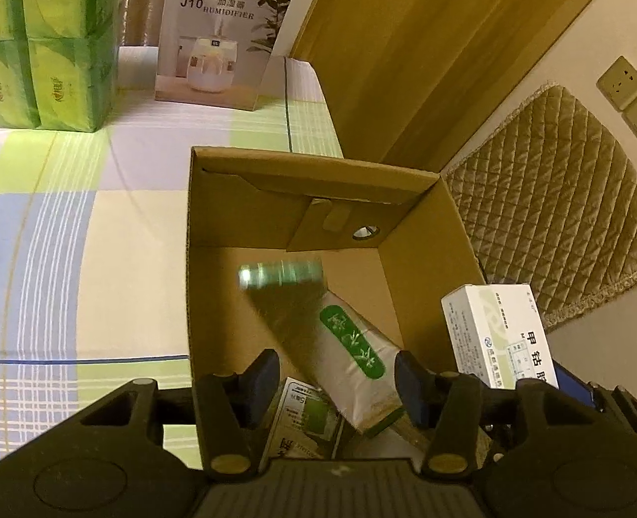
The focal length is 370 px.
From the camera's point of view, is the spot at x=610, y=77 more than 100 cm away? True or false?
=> False
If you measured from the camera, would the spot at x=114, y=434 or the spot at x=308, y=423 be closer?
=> The spot at x=114, y=434
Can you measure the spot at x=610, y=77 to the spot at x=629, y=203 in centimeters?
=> 25.6 cm
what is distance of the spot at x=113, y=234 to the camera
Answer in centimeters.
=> 31.4 cm
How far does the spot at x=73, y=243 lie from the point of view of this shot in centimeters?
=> 29.3 cm
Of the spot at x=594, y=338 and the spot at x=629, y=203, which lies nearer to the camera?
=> The spot at x=629, y=203
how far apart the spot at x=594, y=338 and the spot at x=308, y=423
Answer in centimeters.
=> 61.0 cm
